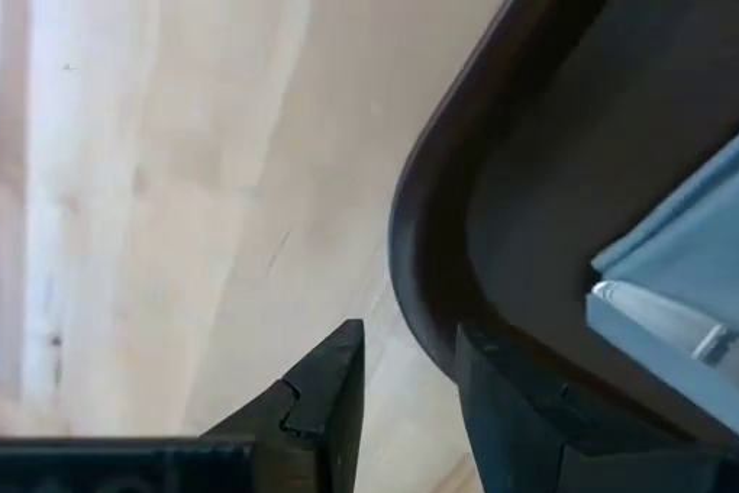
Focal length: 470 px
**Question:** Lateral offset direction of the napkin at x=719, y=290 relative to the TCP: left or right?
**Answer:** right

